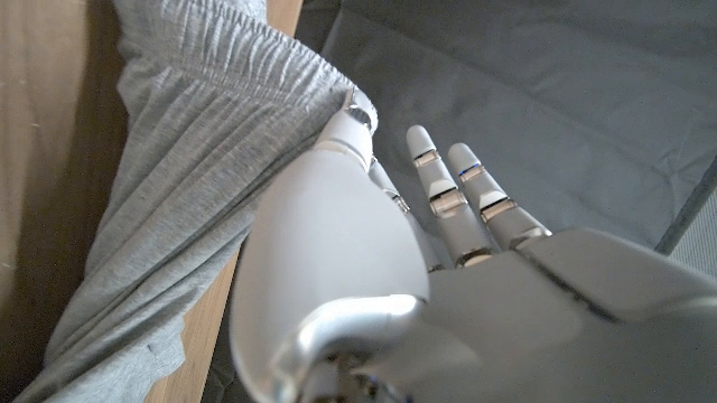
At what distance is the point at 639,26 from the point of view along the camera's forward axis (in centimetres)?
42.0

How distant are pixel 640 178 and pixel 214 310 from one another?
0.856 meters

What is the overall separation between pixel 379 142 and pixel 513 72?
0.262 m

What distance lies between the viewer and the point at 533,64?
43.8 centimetres

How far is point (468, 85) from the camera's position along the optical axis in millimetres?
450

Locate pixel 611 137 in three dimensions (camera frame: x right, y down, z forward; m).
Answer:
(0.461, -0.128, 0.454)

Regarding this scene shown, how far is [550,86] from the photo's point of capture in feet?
1.455

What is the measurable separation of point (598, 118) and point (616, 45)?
0.110 m

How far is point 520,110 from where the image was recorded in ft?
1.486

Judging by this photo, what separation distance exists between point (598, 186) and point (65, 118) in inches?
28.05

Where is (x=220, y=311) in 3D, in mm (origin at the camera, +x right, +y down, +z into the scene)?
(-298, 195, 534)

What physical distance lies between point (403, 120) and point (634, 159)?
432mm

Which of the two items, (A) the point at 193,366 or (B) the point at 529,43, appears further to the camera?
(A) the point at 193,366

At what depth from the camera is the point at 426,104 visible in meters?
0.459

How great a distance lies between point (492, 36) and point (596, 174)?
0.306 m

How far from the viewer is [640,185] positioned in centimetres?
46.8

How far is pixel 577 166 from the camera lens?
0.466 m

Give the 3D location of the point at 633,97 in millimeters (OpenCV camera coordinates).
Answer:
(488, -188, 441)

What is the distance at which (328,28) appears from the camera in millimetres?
446
